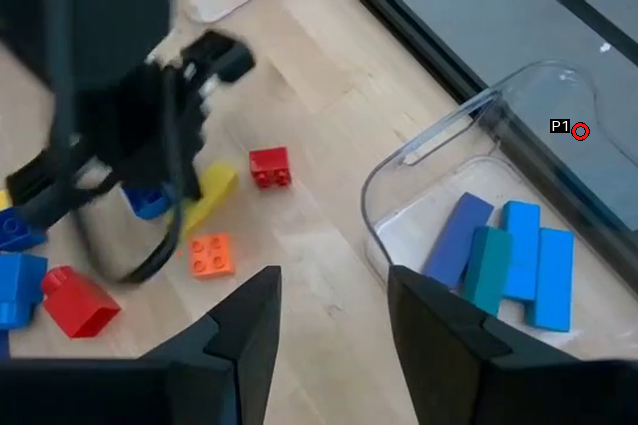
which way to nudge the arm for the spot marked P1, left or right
right
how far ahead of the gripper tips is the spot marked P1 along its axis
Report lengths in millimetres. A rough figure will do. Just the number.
227
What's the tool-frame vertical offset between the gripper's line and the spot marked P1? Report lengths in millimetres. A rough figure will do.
up by 9
